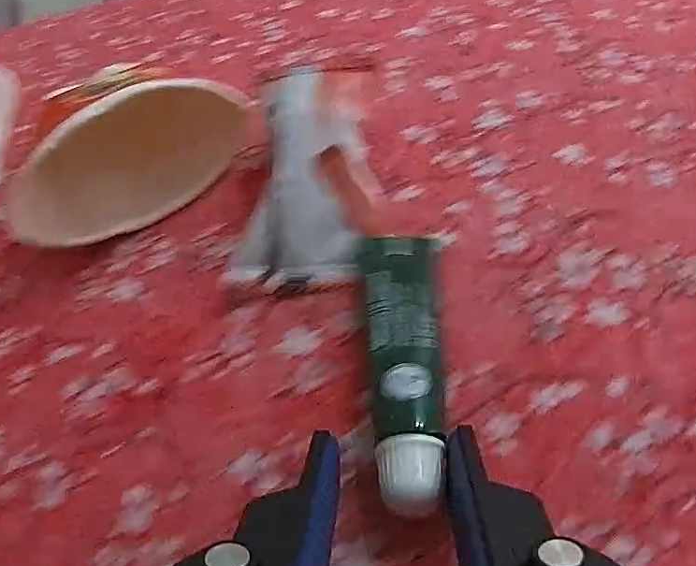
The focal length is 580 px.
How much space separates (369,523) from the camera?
11.9 centimetres

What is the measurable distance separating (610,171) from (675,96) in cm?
6.5

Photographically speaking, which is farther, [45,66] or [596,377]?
[45,66]

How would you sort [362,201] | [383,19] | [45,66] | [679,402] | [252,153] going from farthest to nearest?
[45,66]
[383,19]
[252,153]
[362,201]
[679,402]

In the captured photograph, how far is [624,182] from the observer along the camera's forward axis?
0.173m

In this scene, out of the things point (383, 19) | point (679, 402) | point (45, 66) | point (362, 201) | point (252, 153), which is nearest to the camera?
point (679, 402)

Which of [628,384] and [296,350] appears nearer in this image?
[628,384]

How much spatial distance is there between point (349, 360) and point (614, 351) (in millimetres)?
68

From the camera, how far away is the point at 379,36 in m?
0.261

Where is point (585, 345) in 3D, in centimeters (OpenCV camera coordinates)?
(6.0, 1.6, 13.8)

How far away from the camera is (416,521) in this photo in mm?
117

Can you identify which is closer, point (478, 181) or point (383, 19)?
point (478, 181)

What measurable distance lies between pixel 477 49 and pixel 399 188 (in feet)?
0.331

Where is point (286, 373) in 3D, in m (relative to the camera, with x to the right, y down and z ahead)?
(-0.016, 0.023, 0.148)

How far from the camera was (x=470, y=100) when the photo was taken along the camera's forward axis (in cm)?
21.5

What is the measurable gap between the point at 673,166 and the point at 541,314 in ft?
0.275

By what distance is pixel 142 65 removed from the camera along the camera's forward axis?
0.293 m

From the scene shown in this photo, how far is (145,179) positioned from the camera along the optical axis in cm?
18.0

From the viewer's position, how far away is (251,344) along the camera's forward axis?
0.156m

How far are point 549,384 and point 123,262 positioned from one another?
140 millimetres

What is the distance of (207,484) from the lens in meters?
0.131

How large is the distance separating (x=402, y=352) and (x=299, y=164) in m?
0.084

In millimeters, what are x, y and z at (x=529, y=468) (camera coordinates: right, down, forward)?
(40, 42, 120)
